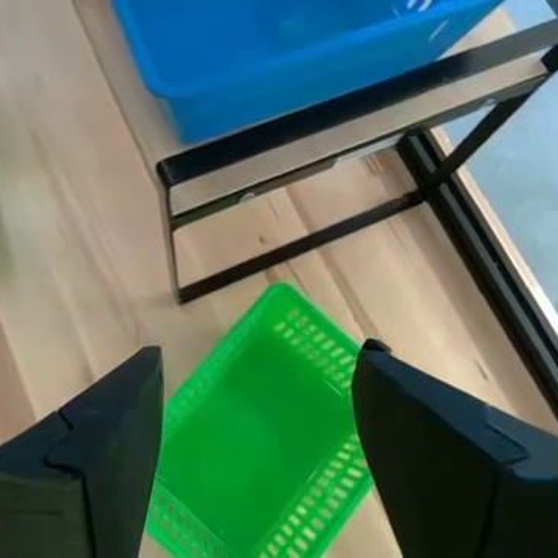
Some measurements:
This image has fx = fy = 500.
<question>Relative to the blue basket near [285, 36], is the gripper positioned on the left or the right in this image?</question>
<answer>Left</answer>
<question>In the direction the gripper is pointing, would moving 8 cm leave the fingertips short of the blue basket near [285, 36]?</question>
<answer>Yes</answer>
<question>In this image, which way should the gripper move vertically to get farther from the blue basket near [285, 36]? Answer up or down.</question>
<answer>Down</answer>
